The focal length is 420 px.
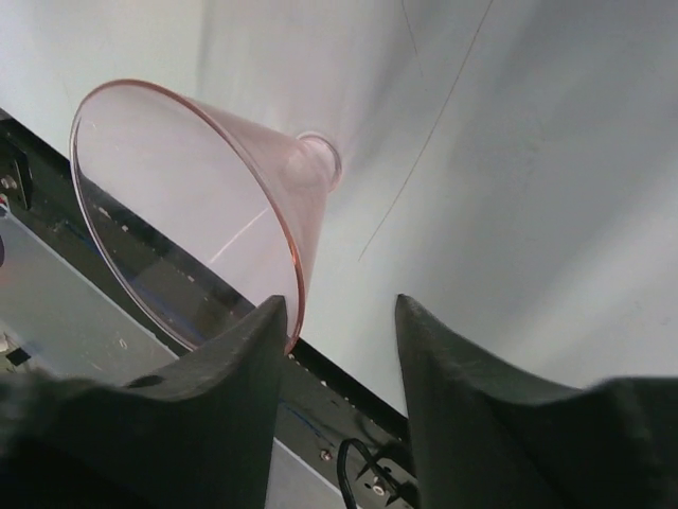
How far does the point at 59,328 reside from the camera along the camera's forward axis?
570mm

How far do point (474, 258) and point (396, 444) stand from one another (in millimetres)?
174

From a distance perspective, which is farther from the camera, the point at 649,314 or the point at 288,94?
the point at 288,94

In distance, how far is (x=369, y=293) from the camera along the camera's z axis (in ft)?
0.81

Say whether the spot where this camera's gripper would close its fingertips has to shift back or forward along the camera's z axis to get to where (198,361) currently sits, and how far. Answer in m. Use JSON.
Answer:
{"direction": "back", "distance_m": 0.061}

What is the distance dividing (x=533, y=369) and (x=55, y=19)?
365 millimetres

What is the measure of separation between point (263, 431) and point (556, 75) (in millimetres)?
153

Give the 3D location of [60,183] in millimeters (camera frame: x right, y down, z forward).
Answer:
(-256, -66, 371)

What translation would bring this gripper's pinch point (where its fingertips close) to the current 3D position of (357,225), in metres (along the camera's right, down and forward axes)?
(0.009, -0.034, 0.076)

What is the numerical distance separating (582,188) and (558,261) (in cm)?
3.4

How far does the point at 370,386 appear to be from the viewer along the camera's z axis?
0.950 ft

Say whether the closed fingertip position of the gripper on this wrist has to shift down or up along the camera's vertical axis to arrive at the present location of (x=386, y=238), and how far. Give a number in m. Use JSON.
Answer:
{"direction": "up", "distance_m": 0.027}

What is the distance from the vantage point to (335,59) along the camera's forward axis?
187mm

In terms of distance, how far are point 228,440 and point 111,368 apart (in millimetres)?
552

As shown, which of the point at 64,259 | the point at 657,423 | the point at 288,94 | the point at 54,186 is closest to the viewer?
the point at 657,423

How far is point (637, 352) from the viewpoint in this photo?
0.18 m

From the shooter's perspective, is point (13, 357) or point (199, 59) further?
point (13, 357)

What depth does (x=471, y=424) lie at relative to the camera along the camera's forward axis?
6.4 centimetres

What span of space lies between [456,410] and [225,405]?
0.04 m

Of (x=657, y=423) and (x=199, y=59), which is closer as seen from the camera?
(x=657, y=423)

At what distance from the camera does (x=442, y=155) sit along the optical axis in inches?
7.22

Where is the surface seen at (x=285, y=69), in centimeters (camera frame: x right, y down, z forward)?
(-2.9, -9.2, 20.3)

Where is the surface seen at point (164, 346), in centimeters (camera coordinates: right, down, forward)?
(-18.2, 9.1, 41.9)

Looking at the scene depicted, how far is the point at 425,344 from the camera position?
98 mm

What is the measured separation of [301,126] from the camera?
21.4cm

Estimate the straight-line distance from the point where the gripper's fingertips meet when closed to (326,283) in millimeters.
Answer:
111

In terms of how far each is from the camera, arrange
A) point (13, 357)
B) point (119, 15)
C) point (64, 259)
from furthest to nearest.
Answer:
point (13, 357) > point (64, 259) > point (119, 15)
